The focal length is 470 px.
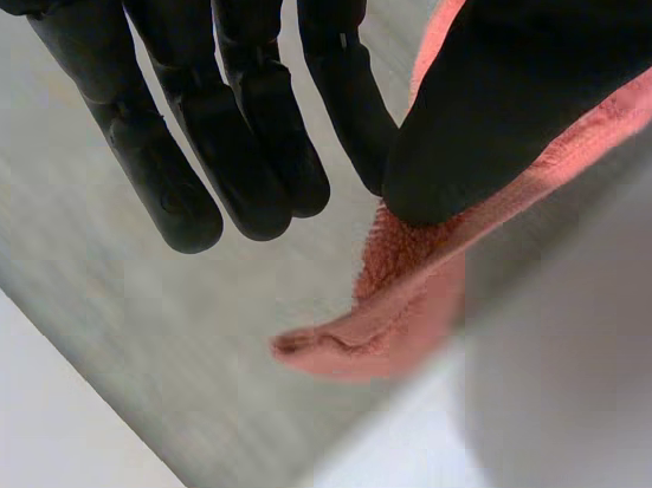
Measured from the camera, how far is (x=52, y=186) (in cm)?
57.5

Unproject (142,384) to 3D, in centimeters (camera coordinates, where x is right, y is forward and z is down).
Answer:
(-23.5, 58.7, 18.1)

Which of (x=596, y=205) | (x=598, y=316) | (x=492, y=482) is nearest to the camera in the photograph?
(x=492, y=482)

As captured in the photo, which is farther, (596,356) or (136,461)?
(136,461)

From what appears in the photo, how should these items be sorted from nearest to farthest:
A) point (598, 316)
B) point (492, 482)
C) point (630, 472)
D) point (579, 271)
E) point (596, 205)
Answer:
point (630, 472), point (492, 482), point (598, 316), point (579, 271), point (596, 205)

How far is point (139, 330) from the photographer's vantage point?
1.923 feet

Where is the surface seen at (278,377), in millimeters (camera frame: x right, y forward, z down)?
(-62, 601, 174)

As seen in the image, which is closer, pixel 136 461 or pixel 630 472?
pixel 630 472

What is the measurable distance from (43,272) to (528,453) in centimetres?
57.1

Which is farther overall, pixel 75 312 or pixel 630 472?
pixel 75 312

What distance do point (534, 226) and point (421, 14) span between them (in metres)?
0.318

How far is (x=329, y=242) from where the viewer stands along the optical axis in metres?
0.605

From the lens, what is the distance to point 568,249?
592 millimetres

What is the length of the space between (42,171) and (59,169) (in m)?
0.022

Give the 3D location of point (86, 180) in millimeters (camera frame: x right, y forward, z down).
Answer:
(-303, 578, -81)

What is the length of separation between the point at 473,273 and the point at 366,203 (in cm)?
17.1

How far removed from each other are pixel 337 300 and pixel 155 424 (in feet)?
0.931

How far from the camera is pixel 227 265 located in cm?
59.4

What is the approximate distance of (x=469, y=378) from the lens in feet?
1.668

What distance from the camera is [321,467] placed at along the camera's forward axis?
598mm

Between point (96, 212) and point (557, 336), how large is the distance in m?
0.547

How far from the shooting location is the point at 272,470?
600 millimetres

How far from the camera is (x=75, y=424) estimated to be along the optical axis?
50.7 centimetres
